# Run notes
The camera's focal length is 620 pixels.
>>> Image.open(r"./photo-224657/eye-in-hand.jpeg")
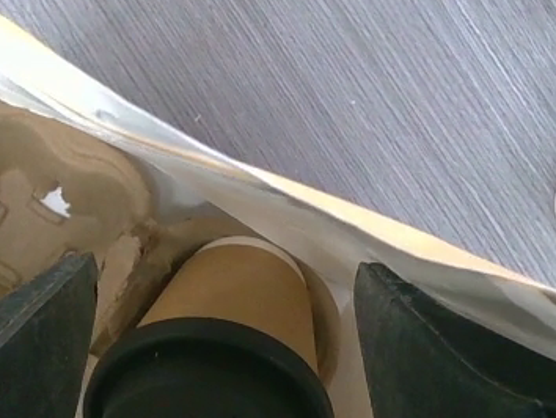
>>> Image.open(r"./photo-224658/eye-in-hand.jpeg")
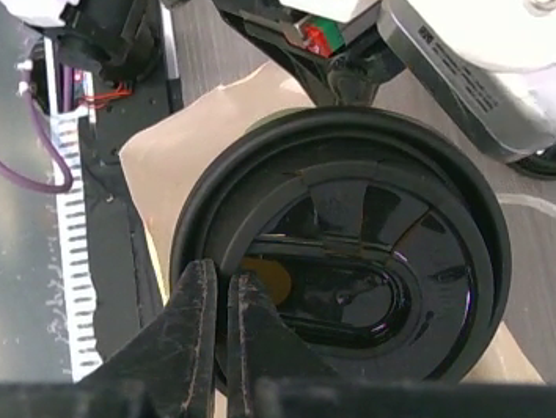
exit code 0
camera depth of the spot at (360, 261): 5.9 inches.
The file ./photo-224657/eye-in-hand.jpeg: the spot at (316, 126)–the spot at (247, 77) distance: 1.8 inches.
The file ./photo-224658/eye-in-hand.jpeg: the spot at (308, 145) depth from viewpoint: 5.9 inches.
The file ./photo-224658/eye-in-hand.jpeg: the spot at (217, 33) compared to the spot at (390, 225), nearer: The spot at (390, 225).
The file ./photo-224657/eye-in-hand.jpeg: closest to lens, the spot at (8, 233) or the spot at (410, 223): The spot at (8, 233).
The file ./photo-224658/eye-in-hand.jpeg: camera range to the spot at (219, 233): 5.8 inches.
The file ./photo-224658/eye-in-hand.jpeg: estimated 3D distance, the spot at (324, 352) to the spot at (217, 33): 17.7 inches.
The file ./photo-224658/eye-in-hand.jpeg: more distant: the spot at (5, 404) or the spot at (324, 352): The spot at (324, 352).
